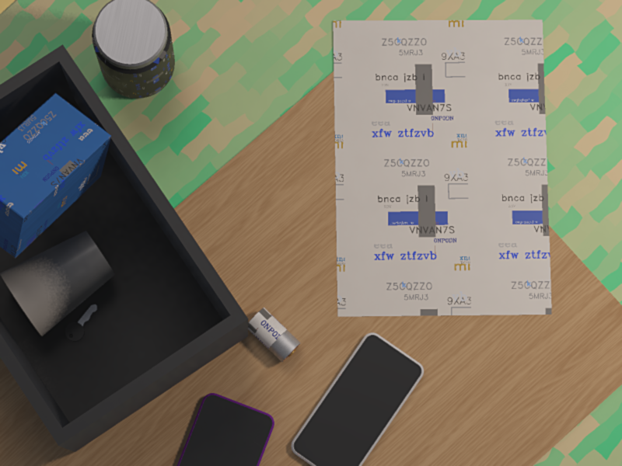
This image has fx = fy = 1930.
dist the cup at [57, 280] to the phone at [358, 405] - 0.31 m
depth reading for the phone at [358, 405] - 1.86 m
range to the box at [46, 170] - 1.69 m
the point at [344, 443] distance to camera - 1.86 m
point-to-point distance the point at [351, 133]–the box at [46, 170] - 0.35 m
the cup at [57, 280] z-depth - 1.81 m
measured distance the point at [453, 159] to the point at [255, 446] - 0.34 m
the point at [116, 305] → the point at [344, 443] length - 0.26 m
